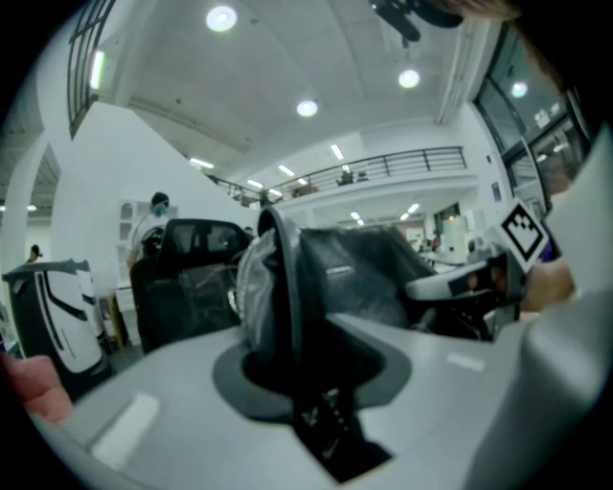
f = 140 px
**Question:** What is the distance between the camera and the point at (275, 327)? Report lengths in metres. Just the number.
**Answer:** 0.08

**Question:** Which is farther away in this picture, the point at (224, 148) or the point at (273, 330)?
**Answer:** point at (224, 148)

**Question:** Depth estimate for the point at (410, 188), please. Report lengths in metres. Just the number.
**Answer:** 3.28

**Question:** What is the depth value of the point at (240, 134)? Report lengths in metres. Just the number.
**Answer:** 4.02

